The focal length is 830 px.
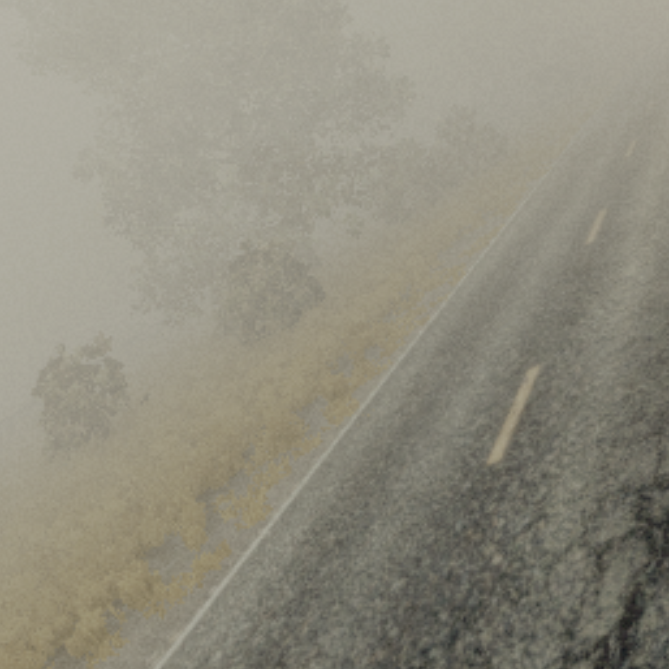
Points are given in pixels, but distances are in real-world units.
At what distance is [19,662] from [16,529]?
9018 millimetres

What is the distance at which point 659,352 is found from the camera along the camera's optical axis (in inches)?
353

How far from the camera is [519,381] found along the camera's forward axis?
34.4 ft

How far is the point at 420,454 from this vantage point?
10232mm

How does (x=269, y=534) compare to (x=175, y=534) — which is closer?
(x=269, y=534)

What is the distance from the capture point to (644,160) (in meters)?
19.3

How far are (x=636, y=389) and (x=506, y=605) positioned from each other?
9.85 ft

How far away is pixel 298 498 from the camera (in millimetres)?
11623

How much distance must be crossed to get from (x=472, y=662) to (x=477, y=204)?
25359mm

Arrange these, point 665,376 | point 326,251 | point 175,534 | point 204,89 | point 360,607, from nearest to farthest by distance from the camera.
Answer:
point 360,607
point 665,376
point 175,534
point 204,89
point 326,251

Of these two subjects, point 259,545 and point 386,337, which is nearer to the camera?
point 259,545

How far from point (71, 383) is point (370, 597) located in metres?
20.0

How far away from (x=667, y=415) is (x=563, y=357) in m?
2.74

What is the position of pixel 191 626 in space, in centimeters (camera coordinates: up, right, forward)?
(-302, -151, 987)

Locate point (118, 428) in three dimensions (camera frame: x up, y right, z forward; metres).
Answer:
(-2.54, -6.42, 26.40)

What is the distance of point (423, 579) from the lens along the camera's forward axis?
7543 mm

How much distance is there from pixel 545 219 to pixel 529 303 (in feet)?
21.7

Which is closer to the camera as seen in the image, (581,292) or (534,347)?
(534,347)

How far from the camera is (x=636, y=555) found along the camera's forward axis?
615 centimetres

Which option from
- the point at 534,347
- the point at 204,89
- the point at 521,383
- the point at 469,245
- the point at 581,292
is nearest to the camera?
the point at 521,383

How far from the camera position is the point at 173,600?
37.0 feet

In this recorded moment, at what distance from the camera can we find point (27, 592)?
14.7m

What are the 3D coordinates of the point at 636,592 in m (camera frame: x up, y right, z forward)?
(-1.64, 2.01, 5.81)
